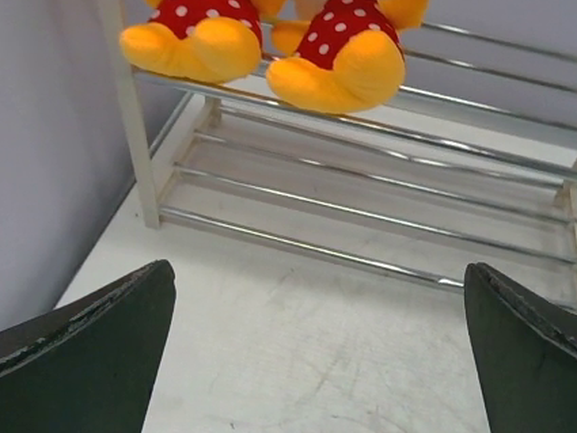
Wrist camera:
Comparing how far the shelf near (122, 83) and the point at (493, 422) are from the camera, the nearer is the point at (493, 422).
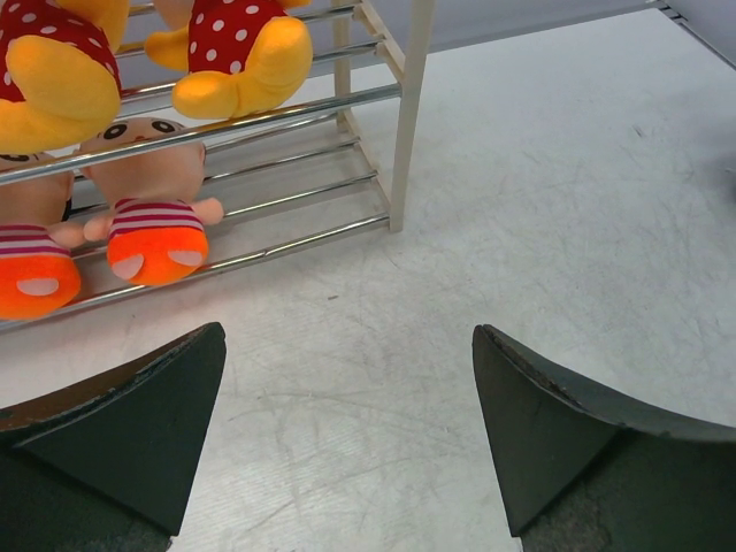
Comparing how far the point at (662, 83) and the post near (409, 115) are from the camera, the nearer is the post near (409, 115).
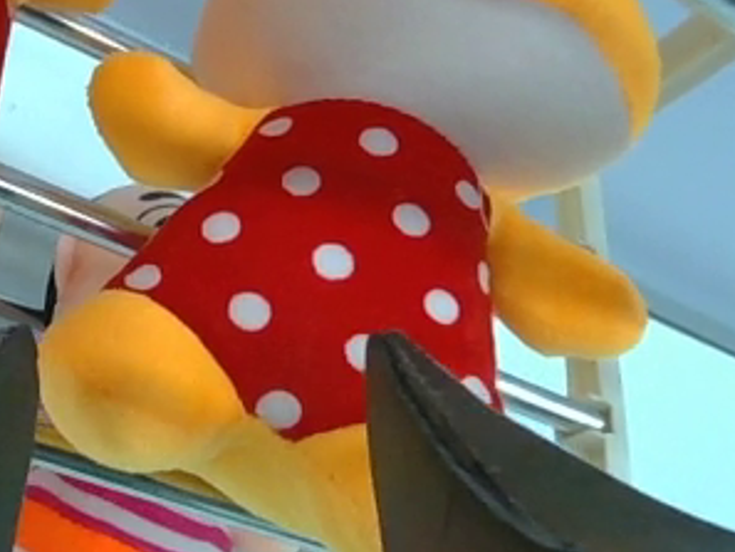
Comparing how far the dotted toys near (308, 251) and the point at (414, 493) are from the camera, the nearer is the point at (414, 493).
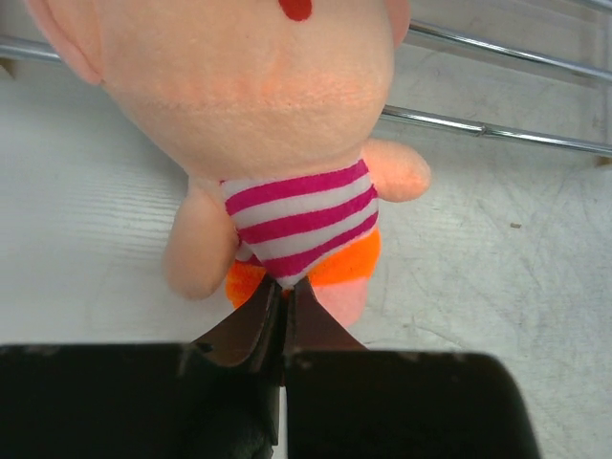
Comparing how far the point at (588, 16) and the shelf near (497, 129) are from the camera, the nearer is the shelf near (497, 129).
